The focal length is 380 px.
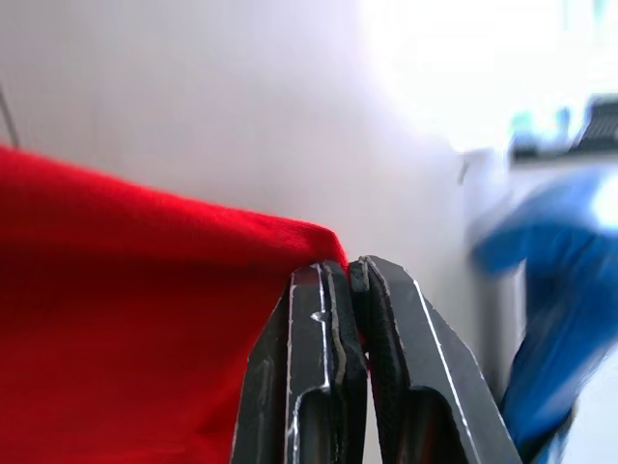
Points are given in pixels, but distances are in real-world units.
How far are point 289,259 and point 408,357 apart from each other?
41 mm

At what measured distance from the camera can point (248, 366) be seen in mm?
64

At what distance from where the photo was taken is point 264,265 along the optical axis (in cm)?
9.3

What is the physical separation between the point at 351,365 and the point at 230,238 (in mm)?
42

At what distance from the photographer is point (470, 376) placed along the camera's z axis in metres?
0.060

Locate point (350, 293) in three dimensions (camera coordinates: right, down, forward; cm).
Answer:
(0.8, 1.3, 7.7)

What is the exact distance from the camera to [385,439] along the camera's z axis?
0.063 meters

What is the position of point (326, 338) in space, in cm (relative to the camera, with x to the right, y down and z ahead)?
(0.3, 1.9, 6.5)

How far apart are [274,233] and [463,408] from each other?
5.5cm

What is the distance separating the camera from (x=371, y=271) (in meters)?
0.084

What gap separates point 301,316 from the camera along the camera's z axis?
0.225 ft

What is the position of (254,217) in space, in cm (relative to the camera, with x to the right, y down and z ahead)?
(-1.3, -0.3, 9.3)

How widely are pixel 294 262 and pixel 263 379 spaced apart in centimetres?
3.7

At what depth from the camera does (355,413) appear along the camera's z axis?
0.205 ft

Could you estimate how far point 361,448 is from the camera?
0.067 metres

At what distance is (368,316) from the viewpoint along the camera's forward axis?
0.079m

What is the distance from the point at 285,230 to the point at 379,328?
36 millimetres
